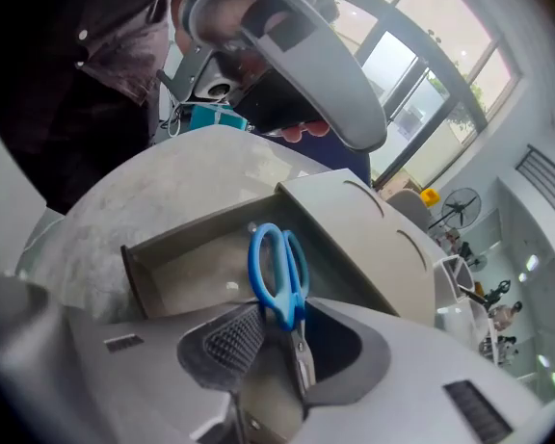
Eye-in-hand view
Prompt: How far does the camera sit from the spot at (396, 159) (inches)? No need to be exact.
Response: 81 in

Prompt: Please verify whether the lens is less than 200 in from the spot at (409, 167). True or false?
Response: true

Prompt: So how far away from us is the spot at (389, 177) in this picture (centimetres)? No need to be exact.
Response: 231 cm

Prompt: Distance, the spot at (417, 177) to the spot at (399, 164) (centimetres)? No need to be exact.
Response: 70 cm

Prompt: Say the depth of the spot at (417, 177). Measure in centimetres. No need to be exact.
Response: 218 cm

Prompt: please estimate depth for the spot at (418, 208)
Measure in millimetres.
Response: 466 mm

